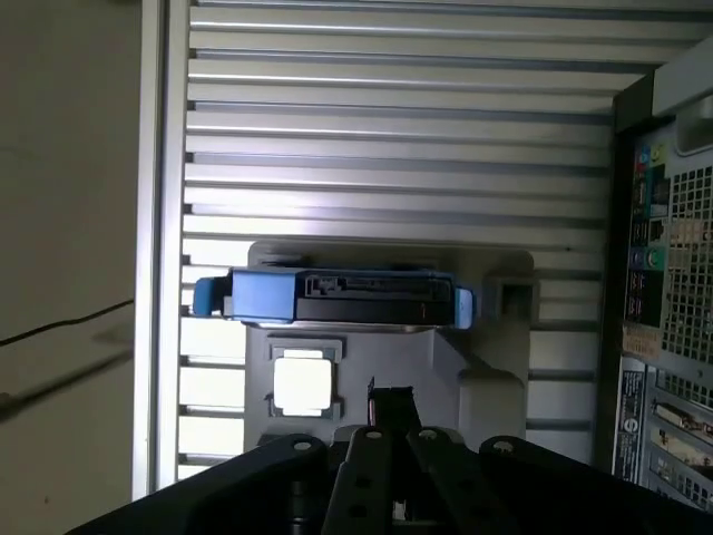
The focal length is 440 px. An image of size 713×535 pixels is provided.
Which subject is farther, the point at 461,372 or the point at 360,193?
the point at 360,193

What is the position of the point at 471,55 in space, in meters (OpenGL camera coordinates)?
(0.087, 0.164, -0.328)

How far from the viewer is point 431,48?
329mm

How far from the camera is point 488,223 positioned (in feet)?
1.092

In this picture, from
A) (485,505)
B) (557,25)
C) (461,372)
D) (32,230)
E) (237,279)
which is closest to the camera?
(485,505)

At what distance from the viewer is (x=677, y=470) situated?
27.0 centimetres

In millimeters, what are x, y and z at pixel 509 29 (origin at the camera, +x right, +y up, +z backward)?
(115, 183, -327)

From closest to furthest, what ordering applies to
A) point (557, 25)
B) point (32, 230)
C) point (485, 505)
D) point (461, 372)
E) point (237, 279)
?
point (485, 505) → point (237, 279) → point (461, 372) → point (557, 25) → point (32, 230)

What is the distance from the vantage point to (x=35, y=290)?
1.162 m

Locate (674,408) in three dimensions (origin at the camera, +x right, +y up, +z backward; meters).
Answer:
(0.198, -0.083, -0.270)

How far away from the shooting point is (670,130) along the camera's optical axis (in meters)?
0.269

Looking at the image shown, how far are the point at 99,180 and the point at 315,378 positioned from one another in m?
1.108

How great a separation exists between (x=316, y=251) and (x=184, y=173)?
0.120 meters

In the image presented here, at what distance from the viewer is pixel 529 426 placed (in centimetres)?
33.8

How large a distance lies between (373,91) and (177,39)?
0.156m

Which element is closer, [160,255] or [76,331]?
[160,255]

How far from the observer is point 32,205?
115.7cm

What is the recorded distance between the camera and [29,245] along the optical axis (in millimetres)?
1158

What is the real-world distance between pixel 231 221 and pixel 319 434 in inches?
6.89

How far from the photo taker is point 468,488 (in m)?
0.082

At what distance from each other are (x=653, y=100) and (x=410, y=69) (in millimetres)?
162

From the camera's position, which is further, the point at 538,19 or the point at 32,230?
the point at 32,230

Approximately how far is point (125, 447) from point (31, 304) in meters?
0.457
